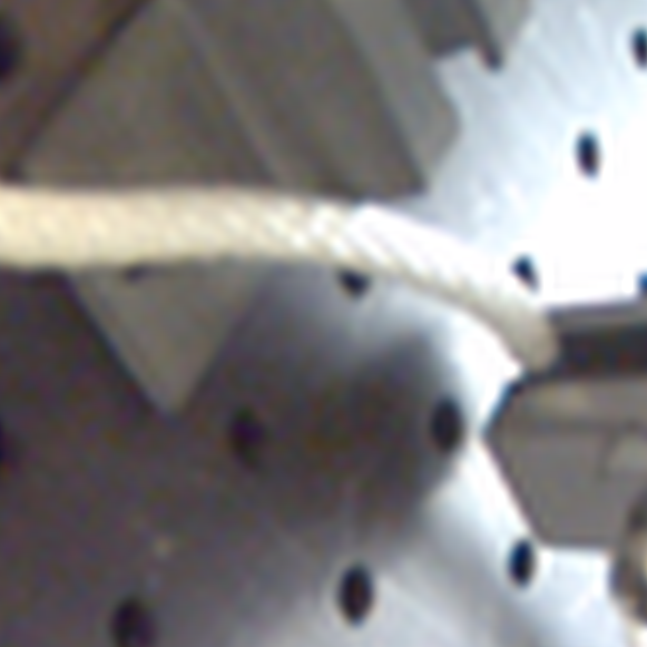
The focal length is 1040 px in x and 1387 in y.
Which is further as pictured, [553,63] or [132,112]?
[553,63]

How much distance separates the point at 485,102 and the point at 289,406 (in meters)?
0.05

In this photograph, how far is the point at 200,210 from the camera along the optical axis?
0.385 ft

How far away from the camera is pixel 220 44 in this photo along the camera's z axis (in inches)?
4.89

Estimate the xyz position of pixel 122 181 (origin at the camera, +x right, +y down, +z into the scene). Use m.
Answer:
(-0.024, -0.013, 0.120)

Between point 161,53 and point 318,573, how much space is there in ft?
0.18

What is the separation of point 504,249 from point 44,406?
0.256 ft

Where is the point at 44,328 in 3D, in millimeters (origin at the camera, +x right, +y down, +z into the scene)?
(-32, 0, 117)

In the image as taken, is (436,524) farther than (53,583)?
Yes

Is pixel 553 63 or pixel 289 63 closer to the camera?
pixel 289 63

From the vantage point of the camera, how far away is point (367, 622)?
145mm

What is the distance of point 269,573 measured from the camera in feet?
0.44

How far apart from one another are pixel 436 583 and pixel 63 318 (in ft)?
0.21

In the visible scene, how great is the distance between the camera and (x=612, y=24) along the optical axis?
7.13 inches

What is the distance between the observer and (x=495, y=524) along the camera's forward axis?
0.527ft

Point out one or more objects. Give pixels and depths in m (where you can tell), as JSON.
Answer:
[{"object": "cable", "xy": [24, 230]}, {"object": "grey clip", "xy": [279, 53], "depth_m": 0.119}]

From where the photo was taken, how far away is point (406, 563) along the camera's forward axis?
149 millimetres

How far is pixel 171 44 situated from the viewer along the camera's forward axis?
0.12 m
